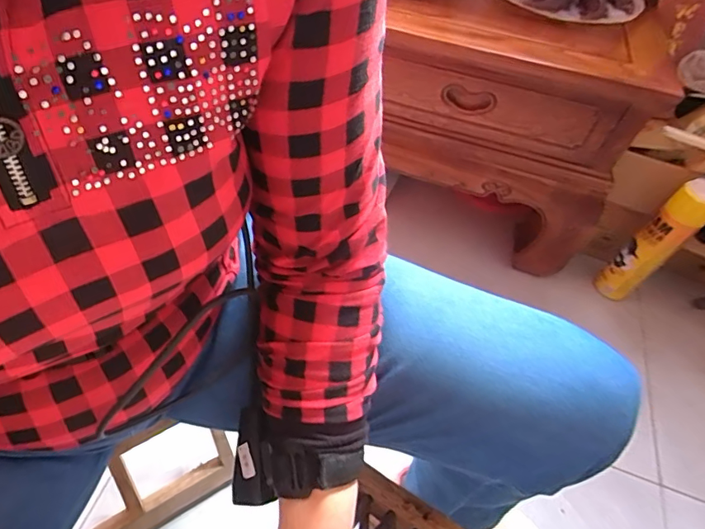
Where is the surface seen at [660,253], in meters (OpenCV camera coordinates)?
(0.548, -0.025, 0.939)

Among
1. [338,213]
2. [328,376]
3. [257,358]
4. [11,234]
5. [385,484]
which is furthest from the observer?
[385,484]

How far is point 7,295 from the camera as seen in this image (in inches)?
6.77

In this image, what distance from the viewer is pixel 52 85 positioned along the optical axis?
14.6cm

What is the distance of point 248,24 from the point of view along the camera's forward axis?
0.174 meters

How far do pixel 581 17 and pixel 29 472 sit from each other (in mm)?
1060

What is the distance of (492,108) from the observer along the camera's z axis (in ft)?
2.732

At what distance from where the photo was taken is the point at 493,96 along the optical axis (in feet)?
2.661

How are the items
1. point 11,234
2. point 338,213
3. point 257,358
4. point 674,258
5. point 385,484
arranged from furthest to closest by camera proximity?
point 674,258
point 385,484
point 257,358
point 338,213
point 11,234

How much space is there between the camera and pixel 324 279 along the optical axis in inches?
12.47

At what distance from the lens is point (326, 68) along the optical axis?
8.32 inches

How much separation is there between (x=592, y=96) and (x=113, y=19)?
782 mm

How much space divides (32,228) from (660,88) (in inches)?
32.79

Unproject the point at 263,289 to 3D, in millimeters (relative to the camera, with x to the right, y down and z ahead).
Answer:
(-68, 18, 344)

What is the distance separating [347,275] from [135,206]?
0.159 meters

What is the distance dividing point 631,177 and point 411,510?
79.5 cm

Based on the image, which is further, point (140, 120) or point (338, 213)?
point (338, 213)

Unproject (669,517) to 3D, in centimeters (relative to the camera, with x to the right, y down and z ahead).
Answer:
(48.8, 39.4, 84.5)

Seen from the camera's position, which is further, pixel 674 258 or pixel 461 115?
pixel 674 258

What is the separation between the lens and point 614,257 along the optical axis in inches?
39.97

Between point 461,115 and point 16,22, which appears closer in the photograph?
point 16,22

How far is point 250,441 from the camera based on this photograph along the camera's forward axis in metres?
0.360

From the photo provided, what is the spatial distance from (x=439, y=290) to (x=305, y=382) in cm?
13.4
